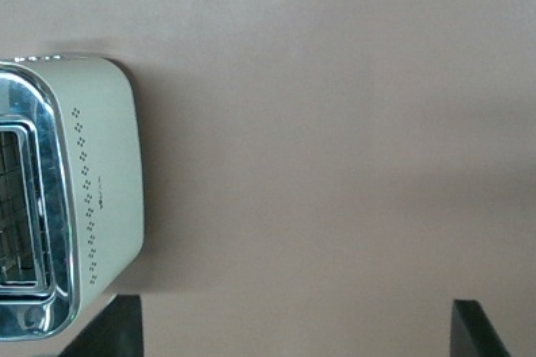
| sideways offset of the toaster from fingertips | Left 23.4 centimeters. |
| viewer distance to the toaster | 43.5 centimeters. |
